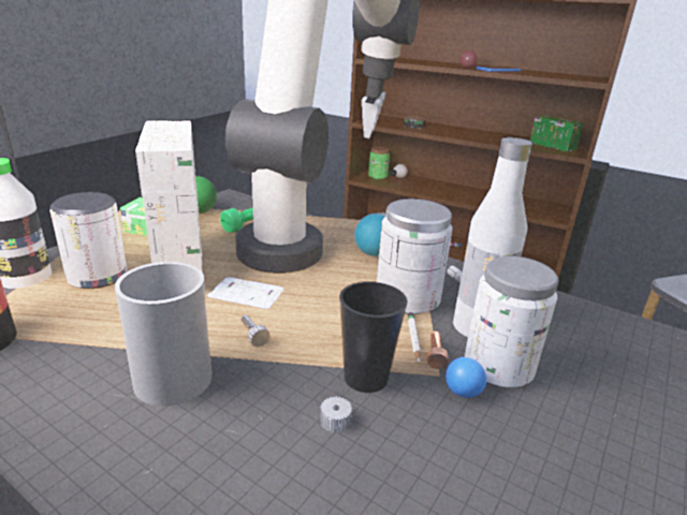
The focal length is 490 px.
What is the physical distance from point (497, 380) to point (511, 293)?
0.331 ft

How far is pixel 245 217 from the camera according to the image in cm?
83.2

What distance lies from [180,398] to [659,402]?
1.579 feet

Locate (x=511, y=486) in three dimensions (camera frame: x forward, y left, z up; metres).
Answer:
(0.405, -0.139, -0.189)

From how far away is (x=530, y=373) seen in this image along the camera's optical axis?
507 millimetres

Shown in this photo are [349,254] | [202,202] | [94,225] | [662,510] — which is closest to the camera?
[662,510]

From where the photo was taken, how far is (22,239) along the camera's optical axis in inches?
24.23

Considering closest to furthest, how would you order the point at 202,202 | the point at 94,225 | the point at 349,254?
1. the point at 94,225
2. the point at 349,254
3. the point at 202,202

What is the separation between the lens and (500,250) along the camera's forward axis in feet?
1.75

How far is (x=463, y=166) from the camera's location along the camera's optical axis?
2071 millimetres

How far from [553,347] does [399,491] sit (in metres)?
0.29

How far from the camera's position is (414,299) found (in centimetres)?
61.2

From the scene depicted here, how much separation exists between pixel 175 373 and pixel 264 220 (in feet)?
0.98

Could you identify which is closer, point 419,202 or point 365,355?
point 365,355

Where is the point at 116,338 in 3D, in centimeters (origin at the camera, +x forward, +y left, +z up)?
(55.3, 25.5, -9.1)

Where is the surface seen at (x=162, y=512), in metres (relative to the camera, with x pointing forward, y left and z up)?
(0.369, 0.136, -0.191)

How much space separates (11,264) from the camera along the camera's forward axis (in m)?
0.62

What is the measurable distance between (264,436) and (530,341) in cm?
26.9

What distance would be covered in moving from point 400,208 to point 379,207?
1.73m

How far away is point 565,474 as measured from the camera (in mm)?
418

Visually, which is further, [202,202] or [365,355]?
[202,202]

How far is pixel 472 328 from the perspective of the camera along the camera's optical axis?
1.697 ft

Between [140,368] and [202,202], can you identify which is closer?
[140,368]
